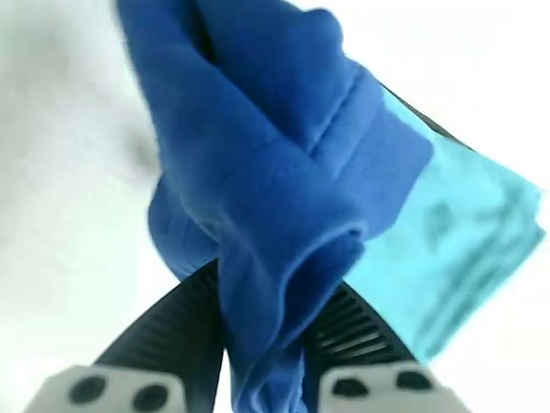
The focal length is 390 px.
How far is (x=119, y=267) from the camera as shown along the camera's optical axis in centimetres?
25.8

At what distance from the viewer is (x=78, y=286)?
0.830 feet

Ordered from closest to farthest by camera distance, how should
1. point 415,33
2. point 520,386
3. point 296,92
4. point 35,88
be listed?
1. point 296,92
2. point 35,88
3. point 415,33
4. point 520,386

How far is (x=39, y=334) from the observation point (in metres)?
0.250

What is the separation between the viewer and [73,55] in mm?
238

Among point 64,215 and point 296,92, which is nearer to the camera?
point 296,92

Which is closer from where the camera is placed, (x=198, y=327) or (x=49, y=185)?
(x=198, y=327)

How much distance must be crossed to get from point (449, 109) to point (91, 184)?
0.267m

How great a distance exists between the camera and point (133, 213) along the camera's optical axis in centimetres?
25.6

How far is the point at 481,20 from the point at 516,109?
0.077 m

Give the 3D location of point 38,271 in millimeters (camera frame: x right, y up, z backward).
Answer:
(-155, -41, -246)

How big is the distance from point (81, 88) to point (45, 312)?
144 mm

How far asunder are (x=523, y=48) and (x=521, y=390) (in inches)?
11.88

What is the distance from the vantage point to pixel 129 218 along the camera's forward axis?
0.840 ft

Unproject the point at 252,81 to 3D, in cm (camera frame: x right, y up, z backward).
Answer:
(-0.9, 3.6, -11.2)

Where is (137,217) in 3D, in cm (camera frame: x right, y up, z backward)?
(-9.6, -0.7, -25.7)

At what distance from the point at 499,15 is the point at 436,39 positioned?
0.203 ft

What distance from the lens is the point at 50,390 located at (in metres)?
0.070

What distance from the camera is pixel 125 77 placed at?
24.6 cm

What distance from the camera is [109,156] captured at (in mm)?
249

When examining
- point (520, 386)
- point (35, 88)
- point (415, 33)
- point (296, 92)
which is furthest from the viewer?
point (520, 386)

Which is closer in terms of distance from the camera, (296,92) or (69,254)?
(296,92)

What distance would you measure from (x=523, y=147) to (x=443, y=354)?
18.7 cm
